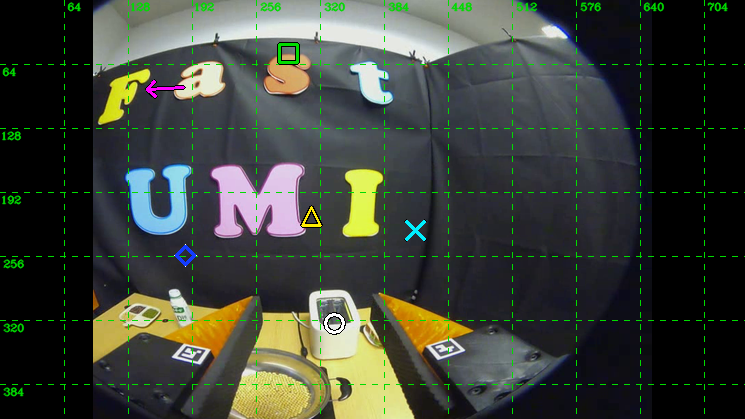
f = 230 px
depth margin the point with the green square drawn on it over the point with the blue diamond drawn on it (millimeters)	133
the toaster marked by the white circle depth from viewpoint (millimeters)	471
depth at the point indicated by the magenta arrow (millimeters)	434
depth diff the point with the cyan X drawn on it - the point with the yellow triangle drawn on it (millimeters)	193
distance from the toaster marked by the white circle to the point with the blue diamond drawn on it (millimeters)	710
